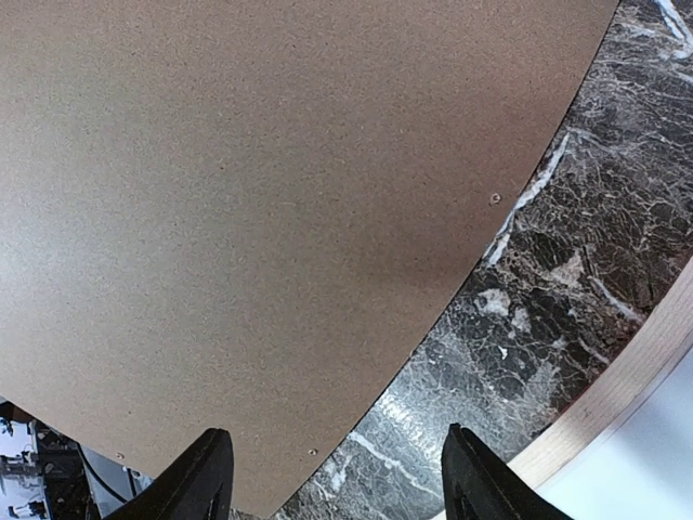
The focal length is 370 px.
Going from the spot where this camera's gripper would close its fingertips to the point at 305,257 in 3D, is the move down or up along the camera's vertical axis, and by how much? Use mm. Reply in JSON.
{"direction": "up", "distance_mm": 53}

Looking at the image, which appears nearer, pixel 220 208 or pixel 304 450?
pixel 220 208

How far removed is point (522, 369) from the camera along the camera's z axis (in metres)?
0.14

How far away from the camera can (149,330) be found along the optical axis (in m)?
0.17

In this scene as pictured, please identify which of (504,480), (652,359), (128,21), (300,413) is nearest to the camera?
(504,480)

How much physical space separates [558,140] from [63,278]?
0.25m

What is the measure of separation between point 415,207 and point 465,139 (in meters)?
0.04

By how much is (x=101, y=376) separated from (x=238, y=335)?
0.09 m

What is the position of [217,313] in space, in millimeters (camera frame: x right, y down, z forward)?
(-57, 25, 169)

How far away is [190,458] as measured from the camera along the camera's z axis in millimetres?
74

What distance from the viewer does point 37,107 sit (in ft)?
0.43

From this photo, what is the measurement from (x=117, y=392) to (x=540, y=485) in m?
0.22

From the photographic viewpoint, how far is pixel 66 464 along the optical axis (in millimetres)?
2456

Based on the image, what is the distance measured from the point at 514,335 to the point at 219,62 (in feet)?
0.55

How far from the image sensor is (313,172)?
0.491 ft

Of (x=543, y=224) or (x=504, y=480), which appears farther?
(x=543, y=224)

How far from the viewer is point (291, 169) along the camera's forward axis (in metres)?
0.15

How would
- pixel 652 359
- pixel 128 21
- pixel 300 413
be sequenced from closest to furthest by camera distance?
pixel 652 359 < pixel 128 21 < pixel 300 413

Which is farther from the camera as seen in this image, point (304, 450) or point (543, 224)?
point (304, 450)

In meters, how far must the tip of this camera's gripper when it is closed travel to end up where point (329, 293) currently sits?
0.09

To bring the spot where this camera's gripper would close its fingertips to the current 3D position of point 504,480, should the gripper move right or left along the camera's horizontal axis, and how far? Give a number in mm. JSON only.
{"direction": "right", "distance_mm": 35}

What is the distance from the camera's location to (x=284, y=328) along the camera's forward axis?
17.5 centimetres

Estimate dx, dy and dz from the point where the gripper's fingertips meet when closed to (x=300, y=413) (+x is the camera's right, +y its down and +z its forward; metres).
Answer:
(-0.020, 0.032, 0.098)

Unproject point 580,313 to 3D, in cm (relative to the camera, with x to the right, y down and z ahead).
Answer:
(9.8, 2.1, 12.6)

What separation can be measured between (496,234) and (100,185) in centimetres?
18.4

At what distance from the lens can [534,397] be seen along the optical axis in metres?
0.13

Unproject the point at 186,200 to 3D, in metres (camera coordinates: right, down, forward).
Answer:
(-0.065, -0.026, 0.151)
